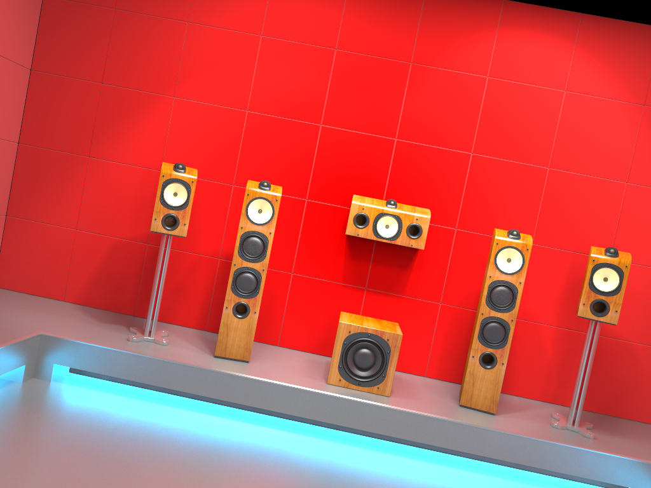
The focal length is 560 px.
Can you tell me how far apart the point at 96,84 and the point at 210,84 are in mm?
777

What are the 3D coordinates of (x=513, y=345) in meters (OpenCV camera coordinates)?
(1.23, 0.66, 3.69)

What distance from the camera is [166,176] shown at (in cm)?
320

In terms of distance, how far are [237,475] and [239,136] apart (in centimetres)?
217

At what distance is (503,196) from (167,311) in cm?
235

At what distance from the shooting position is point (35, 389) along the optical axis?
2.91 metres

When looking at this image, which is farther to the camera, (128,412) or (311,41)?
(311,41)

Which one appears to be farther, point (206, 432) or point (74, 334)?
point (74, 334)

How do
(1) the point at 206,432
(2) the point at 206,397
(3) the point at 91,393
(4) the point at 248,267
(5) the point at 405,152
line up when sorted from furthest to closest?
(5) the point at 405,152 > (4) the point at 248,267 > (2) the point at 206,397 > (3) the point at 91,393 > (1) the point at 206,432

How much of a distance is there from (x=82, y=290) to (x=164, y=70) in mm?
1591

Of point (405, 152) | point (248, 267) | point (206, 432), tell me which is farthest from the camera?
point (405, 152)

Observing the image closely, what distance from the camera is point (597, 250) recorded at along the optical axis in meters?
3.17

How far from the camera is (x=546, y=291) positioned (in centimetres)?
366

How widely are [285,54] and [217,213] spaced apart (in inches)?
44.8

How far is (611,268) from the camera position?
10.1 feet

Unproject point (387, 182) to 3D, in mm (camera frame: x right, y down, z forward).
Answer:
(407, -407, 3700)

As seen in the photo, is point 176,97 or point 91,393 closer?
point 91,393

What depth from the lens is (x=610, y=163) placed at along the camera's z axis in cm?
361

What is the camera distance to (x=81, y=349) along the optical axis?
120 inches

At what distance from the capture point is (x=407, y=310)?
3720 millimetres

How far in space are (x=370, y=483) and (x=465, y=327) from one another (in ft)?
4.67

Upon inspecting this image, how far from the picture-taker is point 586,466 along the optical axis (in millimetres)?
2909

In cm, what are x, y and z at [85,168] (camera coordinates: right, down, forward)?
(-162, -51, 381)
